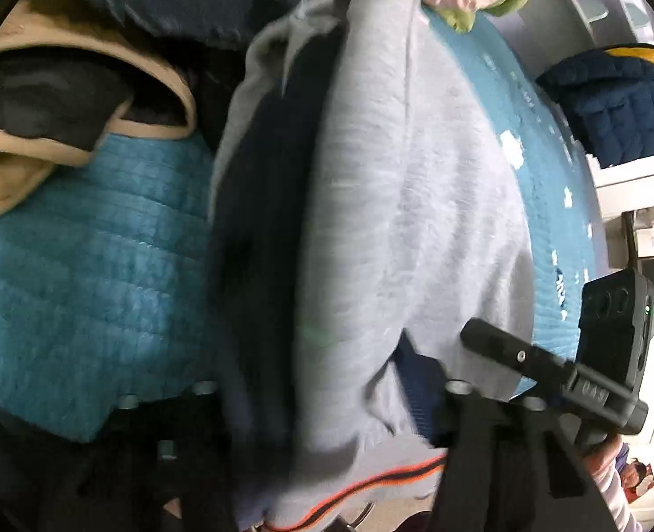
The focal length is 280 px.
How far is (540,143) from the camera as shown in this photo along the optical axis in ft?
1.532

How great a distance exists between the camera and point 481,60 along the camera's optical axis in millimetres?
369

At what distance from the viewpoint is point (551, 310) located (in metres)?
0.359

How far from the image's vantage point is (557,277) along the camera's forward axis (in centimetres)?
39.2

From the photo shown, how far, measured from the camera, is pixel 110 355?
80 mm

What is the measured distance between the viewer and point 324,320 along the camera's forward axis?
0.065 m

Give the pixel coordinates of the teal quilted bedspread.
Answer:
(78, 263)

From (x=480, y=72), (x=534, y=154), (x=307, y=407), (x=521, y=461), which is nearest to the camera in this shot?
(x=521, y=461)

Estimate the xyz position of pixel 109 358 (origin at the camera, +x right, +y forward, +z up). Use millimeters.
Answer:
(-88, 79, -37)

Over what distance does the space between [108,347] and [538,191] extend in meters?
0.590

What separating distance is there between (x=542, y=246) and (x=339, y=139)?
0.461m

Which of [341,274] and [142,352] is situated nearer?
[341,274]

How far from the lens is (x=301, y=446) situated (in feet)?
0.229

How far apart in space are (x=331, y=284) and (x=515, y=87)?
786mm

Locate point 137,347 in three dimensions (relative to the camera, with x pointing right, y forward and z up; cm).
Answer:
(-7.6, 8.7, -3.2)

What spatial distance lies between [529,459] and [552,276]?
0.488m

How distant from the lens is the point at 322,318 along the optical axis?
6.5 centimetres

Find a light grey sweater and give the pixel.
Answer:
(399, 227)

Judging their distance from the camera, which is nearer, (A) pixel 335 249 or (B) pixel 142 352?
(A) pixel 335 249
